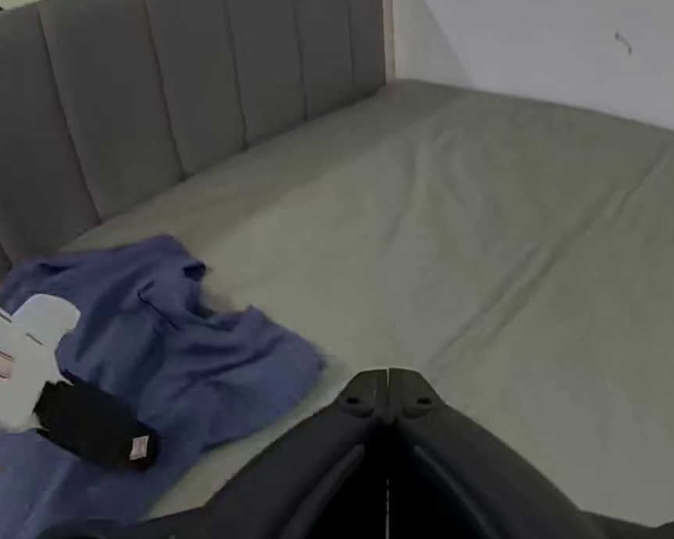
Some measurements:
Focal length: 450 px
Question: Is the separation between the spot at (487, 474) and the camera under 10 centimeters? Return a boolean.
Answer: true

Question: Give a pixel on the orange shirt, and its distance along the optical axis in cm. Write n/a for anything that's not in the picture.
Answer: n/a

